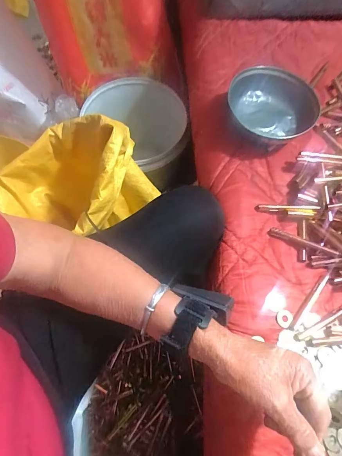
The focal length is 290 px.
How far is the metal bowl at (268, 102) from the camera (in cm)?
47.7
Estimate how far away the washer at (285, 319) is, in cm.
37.1
